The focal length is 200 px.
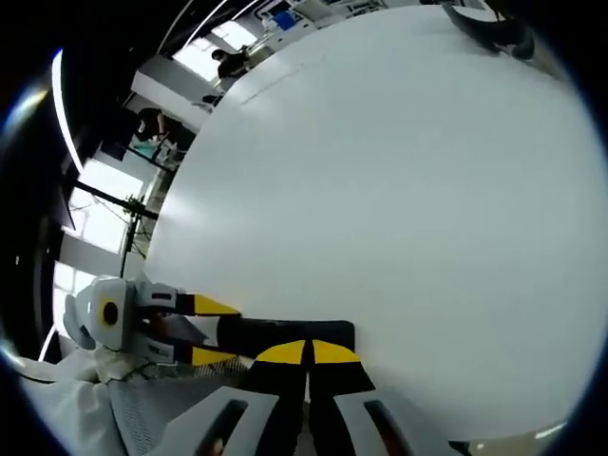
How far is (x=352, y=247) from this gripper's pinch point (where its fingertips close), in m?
0.061

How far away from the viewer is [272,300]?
17.3 cm

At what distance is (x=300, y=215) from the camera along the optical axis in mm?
183

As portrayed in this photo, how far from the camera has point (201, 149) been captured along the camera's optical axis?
54.0 centimetres

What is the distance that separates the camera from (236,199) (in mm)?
268

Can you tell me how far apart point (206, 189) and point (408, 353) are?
1.364 feet

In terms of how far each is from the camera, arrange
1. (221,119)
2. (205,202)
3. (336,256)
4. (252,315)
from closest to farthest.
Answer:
(336,256), (252,315), (205,202), (221,119)

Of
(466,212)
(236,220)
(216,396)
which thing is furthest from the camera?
(236,220)

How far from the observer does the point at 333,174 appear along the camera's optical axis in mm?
175

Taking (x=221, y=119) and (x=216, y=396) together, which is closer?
(x=216, y=396)

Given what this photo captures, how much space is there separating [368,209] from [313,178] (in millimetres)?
70

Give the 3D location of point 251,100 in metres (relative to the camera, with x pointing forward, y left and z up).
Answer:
(0.432, 0.151, 0.403)

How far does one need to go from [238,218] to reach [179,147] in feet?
8.047

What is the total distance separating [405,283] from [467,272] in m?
0.043

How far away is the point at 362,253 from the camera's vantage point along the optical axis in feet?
0.452

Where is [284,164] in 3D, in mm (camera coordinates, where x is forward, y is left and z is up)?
(224, 25, 96)

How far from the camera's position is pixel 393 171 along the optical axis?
14.0 cm

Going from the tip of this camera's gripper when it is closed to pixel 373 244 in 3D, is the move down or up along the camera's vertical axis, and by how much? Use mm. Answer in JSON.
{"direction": "up", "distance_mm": 56}

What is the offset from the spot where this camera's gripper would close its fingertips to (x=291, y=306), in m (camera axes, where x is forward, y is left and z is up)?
(0.032, 0.023, 0.005)

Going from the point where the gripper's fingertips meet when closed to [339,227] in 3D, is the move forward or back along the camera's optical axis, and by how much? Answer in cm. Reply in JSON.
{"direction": "forward", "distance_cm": 2.8}

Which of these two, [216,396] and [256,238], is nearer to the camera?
[216,396]

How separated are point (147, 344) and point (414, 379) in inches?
8.75

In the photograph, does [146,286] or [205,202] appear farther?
[205,202]

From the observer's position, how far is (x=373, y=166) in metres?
0.152

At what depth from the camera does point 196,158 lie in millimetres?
547

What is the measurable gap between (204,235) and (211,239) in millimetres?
32

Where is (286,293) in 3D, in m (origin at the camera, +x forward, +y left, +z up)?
(0.167, 0.017, -0.040)
